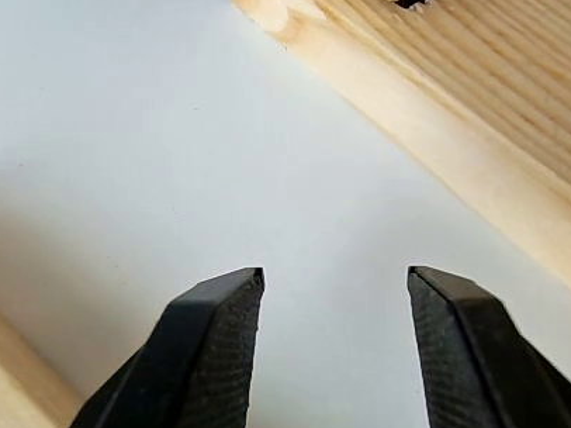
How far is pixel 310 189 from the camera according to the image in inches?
5.57

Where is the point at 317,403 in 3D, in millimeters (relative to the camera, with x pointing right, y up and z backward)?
(8, -48, -105)

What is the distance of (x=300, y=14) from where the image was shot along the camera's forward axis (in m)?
0.156

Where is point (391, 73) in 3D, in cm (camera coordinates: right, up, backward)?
(3.3, 4.3, -13.4)

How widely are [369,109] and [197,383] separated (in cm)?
11.7

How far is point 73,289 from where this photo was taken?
13.0cm

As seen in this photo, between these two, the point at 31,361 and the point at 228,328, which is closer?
the point at 228,328

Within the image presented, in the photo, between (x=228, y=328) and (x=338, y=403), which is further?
(x=338, y=403)

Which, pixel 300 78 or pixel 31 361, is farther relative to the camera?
pixel 300 78

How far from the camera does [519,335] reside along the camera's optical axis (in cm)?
6.1

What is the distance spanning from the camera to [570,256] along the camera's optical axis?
0.365 feet

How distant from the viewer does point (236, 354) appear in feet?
0.255

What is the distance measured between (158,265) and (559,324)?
0.117 m

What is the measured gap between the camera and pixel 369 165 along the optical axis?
0.472ft

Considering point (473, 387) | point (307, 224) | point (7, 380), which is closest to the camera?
point (473, 387)

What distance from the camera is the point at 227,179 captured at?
0.480ft

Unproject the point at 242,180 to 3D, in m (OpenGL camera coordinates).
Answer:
(-0.014, 0.011, -0.146)

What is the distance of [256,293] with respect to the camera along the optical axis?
94 millimetres

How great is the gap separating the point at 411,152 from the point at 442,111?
22mm

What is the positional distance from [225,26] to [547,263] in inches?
5.91

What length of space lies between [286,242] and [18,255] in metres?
0.081

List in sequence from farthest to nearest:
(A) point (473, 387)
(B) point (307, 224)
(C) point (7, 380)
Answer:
(B) point (307, 224), (C) point (7, 380), (A) point (473, 387)
